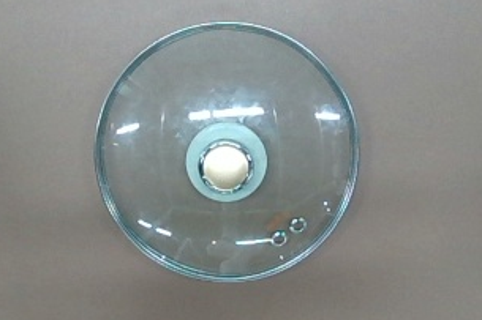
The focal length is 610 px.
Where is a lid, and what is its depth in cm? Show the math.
Pixel: (226, 148)
Edge pixels: (95, 151), (357, 151)
Span in pixels = 357 − 95 = 262 px
Physical span ≈ 23.8 cm
Depth = focal length × physical span ÷ span in pixels = 610 × 23.8 ÷ 262 = 55.4 cm
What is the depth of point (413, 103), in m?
0.546
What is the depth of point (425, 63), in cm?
53.9
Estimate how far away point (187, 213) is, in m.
0.571
